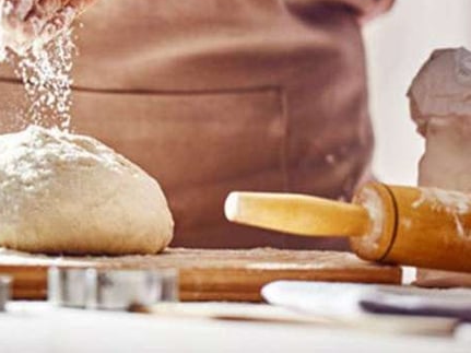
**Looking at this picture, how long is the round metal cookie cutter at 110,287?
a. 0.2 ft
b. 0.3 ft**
b

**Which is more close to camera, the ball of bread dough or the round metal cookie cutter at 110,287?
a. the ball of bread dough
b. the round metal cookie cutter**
b

